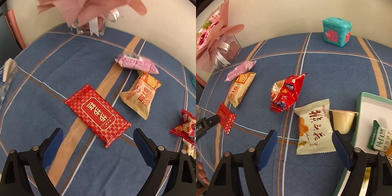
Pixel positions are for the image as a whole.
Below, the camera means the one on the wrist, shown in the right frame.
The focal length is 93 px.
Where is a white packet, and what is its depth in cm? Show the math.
Pixel: (315, 128)
Edge pixels: (298, 129), (331, 125)
Apparent size = sqrt((331 - 298)^2 + (129 - 125)^2) = 33 px
True size: about 5.2 cm
Depth = focal length * true size / apparent size = 93 * 5.2 / 33 = 14.7 cm
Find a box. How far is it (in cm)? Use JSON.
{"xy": [360, 105], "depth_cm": 12.9}
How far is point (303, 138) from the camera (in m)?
0.140
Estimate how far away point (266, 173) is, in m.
0.136
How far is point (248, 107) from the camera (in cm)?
19.5
